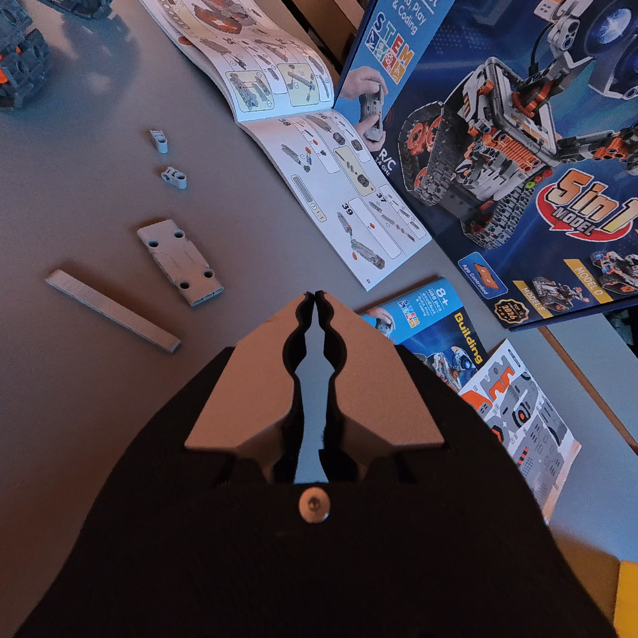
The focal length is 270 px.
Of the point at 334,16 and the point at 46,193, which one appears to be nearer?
the point at 46,193

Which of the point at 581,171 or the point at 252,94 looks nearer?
the point at 581,171

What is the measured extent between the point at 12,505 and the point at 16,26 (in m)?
0.235

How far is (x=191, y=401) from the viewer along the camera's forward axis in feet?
0.248

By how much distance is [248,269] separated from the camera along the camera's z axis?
0.632 feet

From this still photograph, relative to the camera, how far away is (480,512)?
5.2 cm

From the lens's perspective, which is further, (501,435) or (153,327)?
(501,435)

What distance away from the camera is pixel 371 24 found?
229 mm

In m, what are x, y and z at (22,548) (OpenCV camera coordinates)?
(-0.120, 0.093, 0.108)

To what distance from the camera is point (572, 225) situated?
206 mm

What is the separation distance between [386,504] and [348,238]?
0.222 metres

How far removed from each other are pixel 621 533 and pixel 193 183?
19.79 inches

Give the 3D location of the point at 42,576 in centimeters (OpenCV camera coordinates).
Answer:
(-11.2, 10.4, 10.8)

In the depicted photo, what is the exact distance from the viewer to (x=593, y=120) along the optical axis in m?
0.171

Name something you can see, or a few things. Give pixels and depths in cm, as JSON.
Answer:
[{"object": "large blue kit box", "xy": [517, 155], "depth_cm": 20.7}, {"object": "small blue booklet", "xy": [431, 328], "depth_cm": 24.3}, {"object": "grey table", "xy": [69, 414], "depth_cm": 12.8}, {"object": "open instruction booklet", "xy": [310, 145], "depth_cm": 25.3}, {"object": "tracked model", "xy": [20, 65], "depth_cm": 14.6}, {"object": "flat grey strip", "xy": [112, 310], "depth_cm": 14.4}]

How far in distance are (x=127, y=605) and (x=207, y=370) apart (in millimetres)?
54

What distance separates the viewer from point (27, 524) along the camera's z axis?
11.1 centimetres

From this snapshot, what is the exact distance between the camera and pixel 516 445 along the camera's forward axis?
24.1 centimetres
